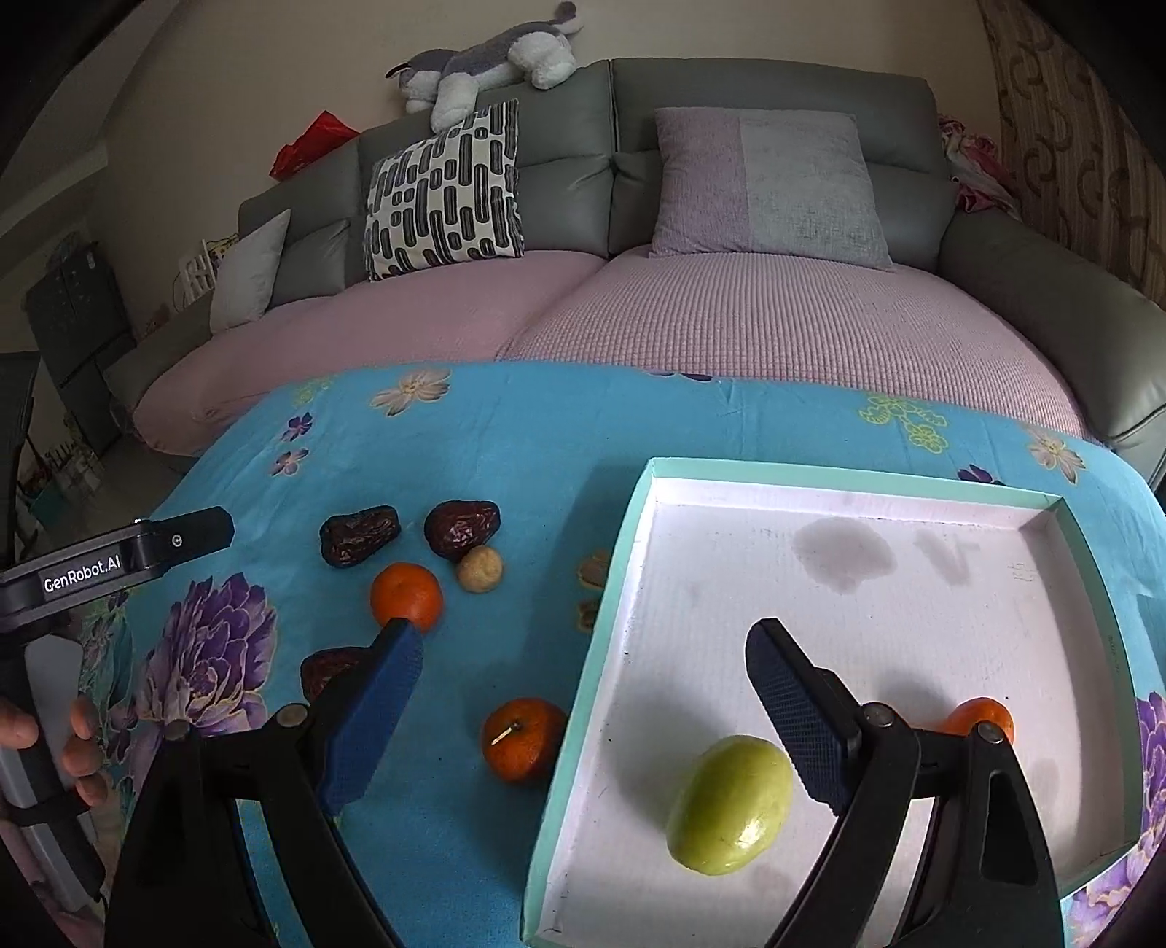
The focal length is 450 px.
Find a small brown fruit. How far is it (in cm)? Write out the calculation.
Position in the image: (479, 569)
Opposite edges: (462, 588), (499, 552)
Span in pixels = √((499 − 462)² + (588 − 552)²) = 52 px
Real span ≈ 2.7 cm
Depth = focal length × real span ÷ span in pixels = 450 × 2.7 ÷ 52 = 23.4 cm
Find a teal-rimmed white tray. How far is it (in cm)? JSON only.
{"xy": [620, 555], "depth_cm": 19.3}
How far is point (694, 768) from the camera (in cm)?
12.2
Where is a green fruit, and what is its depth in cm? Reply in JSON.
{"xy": [731, 804], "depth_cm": 10.4}
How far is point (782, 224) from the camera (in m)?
0.529
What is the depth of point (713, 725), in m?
0.156
